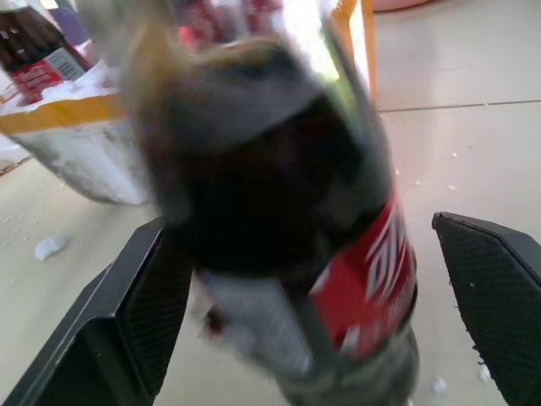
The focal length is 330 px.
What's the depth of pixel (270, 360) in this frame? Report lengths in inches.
2.9
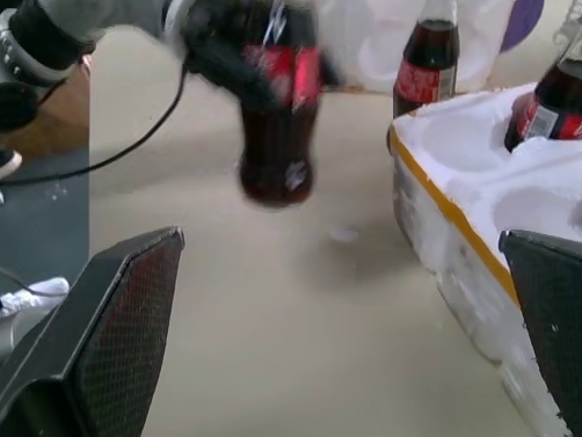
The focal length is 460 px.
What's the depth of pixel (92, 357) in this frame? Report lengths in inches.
2.3
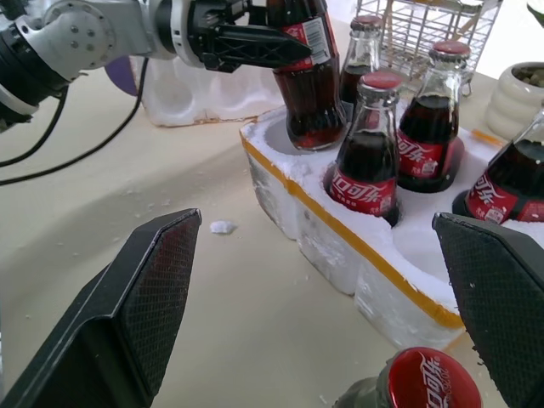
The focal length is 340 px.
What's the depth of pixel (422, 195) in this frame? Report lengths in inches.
11.5
